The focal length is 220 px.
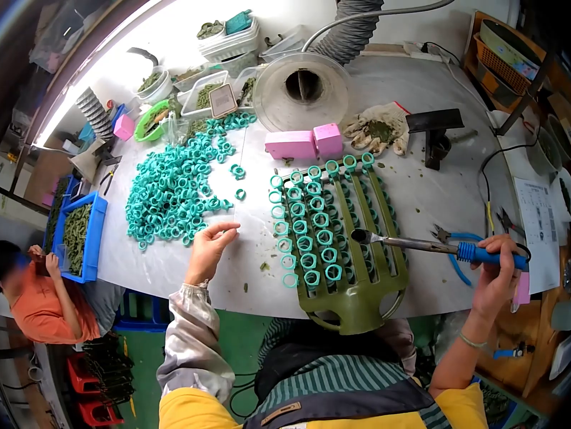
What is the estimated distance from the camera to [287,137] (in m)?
0.474

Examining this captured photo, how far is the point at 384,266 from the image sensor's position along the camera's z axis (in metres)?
0.349

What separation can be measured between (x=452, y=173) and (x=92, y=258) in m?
1.195

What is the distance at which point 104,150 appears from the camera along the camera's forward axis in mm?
739

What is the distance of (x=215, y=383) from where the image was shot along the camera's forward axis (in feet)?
0.887

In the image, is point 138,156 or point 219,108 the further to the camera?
point 138,156

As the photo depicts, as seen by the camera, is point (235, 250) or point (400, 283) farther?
point (235, 250)

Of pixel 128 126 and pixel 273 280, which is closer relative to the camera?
pixel 273 280

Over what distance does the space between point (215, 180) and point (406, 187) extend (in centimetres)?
47.5

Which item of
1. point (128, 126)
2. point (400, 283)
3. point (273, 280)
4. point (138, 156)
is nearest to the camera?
point (400, 283)

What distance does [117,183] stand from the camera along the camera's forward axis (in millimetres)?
732

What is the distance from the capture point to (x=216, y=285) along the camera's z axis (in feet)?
1.550

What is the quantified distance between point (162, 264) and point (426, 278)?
25.46 inches

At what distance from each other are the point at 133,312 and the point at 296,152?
1.751 metres

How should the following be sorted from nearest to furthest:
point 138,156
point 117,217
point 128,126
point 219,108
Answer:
1. point 219,108
2. point 117,217
3. point 138,156
4. point 128,126

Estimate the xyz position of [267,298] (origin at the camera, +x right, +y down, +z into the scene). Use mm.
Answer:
(-36, 172, 428)

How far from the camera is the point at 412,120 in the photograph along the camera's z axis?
0.412 metres

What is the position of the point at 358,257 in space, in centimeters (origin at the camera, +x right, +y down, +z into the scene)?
(12.9, 7.5, 37.0)

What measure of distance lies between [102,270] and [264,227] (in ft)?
2.197

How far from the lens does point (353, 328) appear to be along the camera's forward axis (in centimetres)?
31.1

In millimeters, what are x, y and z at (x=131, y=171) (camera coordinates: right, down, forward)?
(-624, -185, 728)

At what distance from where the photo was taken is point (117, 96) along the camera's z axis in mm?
857

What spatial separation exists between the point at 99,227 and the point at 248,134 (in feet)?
2.355
